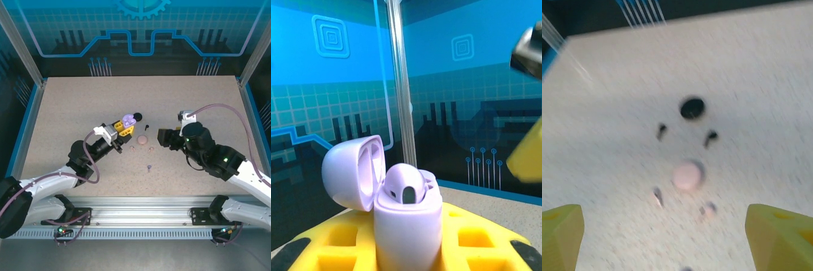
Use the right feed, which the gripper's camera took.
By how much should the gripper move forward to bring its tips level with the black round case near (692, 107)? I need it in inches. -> 13.8 in
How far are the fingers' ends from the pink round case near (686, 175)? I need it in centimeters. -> 28.9 cm
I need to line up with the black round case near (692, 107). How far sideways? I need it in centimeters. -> right: 5.6 cm
